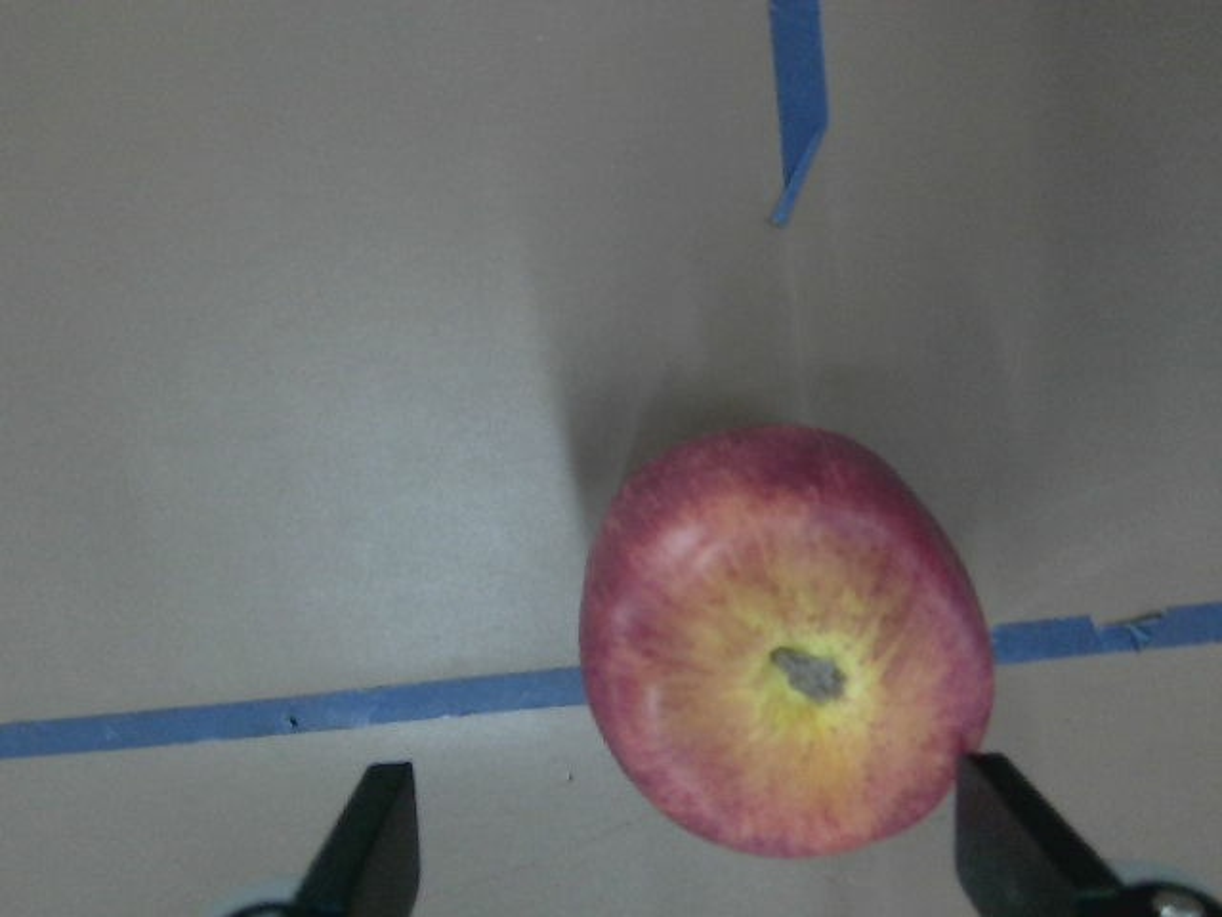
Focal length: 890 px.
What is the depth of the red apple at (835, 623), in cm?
14.7
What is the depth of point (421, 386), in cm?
19.9
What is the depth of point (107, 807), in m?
0.23
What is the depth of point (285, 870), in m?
0.23
